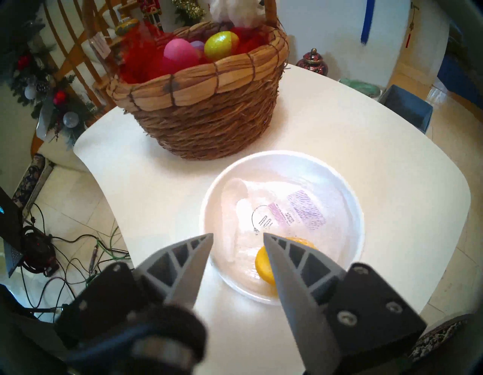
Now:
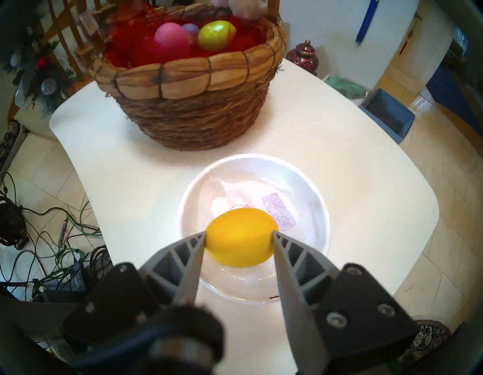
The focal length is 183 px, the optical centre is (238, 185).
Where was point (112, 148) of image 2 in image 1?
[134, 166]
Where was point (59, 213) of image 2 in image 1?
[90, 239]
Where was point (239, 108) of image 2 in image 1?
[251, 109]
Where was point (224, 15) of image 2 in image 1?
[226, 29]
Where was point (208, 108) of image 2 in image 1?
[219, 112]
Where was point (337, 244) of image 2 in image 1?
[371, 238]
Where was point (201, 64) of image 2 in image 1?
[208, 68]
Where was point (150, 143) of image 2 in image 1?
[169, 157]
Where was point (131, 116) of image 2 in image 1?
[149, 130]
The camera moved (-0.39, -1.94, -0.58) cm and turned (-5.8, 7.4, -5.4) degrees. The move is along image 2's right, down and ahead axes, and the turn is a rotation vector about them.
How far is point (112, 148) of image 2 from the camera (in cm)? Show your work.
In image 1: (134, 166)
Lens distortion: too large to triangulate
Depth by eye: about 25.8 cm
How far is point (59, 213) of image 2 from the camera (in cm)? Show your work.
In image 1: (90, 239)
Lens distortion: too large to triangulate
Depth by eye: about 96.6 cm
